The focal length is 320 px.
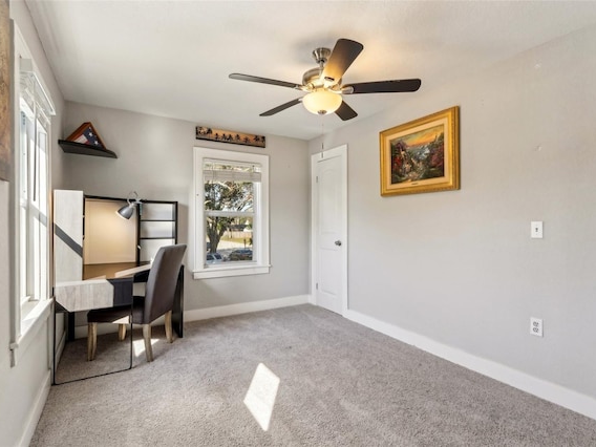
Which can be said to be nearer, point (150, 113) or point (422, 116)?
point (422, 116)

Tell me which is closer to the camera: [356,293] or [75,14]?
[75,14]

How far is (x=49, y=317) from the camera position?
7.84 ft

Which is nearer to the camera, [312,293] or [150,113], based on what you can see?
[150,113]

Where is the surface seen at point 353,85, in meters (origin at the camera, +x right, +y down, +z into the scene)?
(0.36, -0.89, 2.06)

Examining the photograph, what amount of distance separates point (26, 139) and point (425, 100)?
10.3 ft

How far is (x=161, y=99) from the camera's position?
3.22 meters

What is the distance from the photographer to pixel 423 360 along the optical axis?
2743mm

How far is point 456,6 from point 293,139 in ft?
9.78

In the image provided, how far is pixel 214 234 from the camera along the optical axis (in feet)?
13.7

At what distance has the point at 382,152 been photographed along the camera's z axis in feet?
11.2

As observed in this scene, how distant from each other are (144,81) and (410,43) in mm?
2213

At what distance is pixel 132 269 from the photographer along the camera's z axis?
304 cm

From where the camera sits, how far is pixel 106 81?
111 inches

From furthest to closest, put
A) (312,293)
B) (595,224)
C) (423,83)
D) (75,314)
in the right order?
(312,293)
(75,314)
(423,83)
(595,224)

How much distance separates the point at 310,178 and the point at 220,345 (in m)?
2.61

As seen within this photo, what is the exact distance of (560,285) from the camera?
2.07m

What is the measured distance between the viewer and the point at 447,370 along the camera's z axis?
2.55m

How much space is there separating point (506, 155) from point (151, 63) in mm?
2812

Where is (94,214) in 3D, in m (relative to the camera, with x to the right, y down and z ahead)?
(-2.08, -0.09, 3.34)

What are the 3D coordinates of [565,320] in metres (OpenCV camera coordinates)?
(1.77, 0.64, 2.05)

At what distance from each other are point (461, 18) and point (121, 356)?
364 cm

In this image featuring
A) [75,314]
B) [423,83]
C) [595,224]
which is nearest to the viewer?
[595,224]
